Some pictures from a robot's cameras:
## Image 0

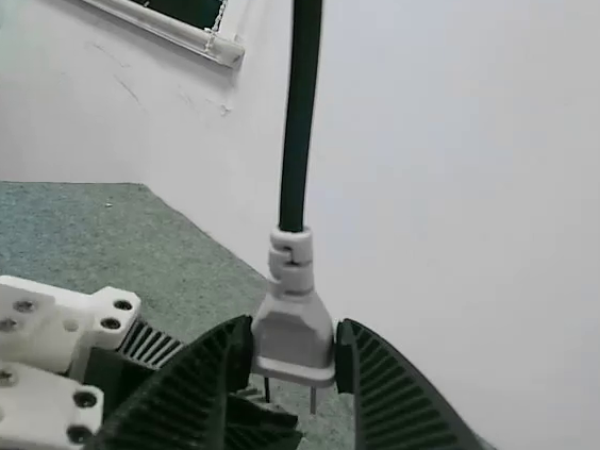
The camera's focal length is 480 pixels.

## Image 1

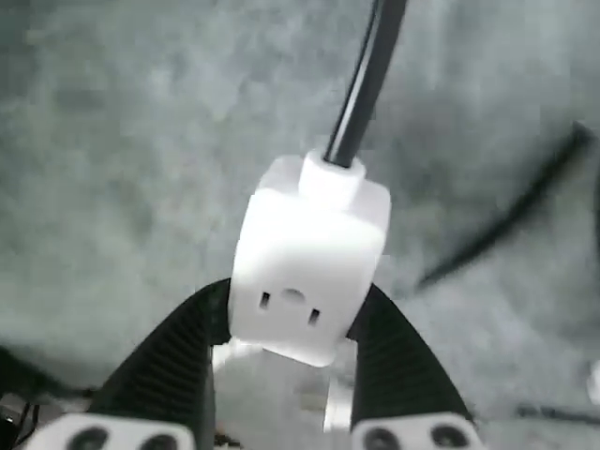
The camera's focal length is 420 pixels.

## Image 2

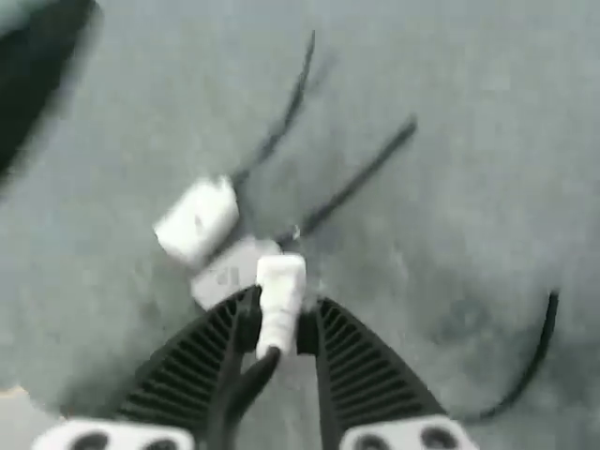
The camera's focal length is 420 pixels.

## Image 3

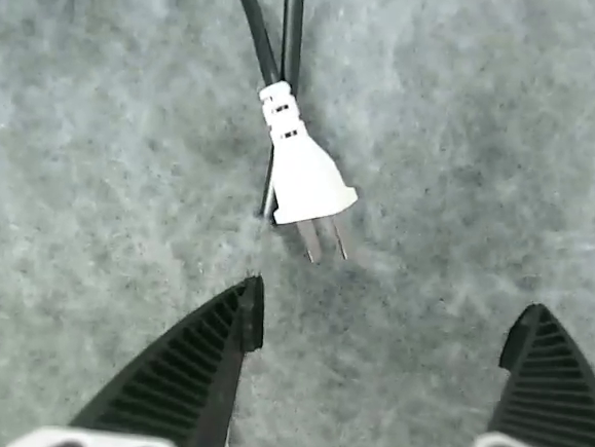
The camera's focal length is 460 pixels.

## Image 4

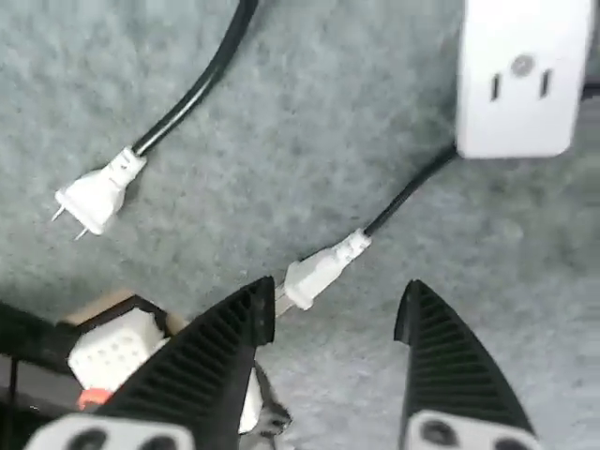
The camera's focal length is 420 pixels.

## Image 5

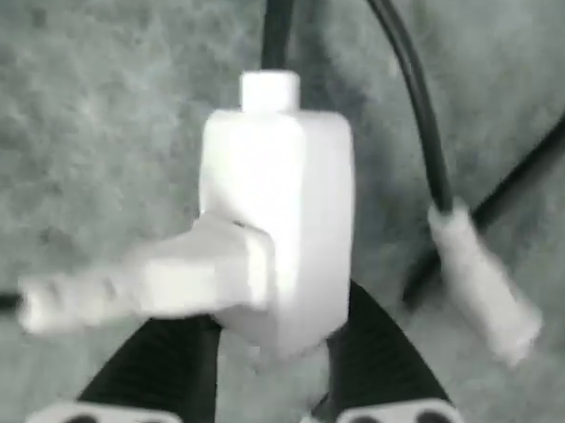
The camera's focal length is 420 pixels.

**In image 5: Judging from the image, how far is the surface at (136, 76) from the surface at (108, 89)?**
~0.007 m

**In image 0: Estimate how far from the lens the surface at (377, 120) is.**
~0.571 m

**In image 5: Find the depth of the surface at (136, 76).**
~0.092 m

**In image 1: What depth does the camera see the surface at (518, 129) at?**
~0.114 m

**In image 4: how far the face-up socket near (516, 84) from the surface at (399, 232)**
~0.074 m

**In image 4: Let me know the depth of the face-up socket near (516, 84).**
~0.118 m

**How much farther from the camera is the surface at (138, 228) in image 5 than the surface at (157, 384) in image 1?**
0.026 m

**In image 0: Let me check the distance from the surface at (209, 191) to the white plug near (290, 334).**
~0.659 m

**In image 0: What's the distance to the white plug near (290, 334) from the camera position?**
~0.107 m

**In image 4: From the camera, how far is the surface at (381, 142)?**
~0.156 m

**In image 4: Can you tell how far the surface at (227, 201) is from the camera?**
~0.177 m

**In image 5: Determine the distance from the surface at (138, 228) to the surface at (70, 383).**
~0.066 m

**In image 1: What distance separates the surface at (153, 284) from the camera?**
~0.163 m

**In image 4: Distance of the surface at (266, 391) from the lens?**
~0.246 m

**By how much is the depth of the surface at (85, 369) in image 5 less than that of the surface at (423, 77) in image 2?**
0.171 m

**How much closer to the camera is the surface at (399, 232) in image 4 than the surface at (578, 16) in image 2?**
0.137 m

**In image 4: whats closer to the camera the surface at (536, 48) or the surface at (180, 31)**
the surface at (536, 48)

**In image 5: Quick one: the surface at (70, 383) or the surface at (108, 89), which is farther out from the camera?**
the surface at (70, 383)

